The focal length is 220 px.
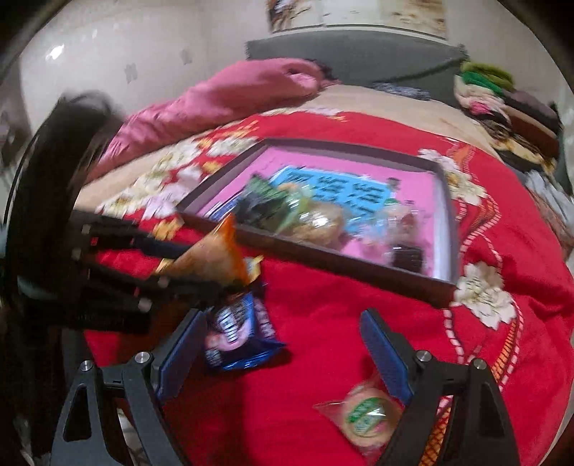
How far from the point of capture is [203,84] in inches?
24.13

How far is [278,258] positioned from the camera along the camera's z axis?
0.19 m

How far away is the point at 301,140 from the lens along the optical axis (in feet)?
1.13

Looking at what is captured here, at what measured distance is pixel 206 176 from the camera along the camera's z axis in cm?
33.1

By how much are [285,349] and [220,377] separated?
5.3cm

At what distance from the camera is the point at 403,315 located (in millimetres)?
140

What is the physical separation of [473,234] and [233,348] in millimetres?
253

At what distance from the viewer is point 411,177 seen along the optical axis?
0.27m

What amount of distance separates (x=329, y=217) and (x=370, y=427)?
0.545 feet

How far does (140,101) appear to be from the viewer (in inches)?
61.20

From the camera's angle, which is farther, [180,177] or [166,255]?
[180,177]

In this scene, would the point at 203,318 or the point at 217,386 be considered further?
the point at 217,386

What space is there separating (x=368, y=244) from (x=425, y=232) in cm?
7.0

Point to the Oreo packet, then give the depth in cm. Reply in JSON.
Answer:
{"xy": [236, 333], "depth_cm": 14.5}

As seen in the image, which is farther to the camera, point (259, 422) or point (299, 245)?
point (299, 245)

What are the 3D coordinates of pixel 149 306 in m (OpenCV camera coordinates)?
(-0.069, 0.029, 0.096)

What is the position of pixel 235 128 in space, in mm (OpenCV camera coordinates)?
(-135, -338, 531)

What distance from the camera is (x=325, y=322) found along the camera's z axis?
0.16 meters
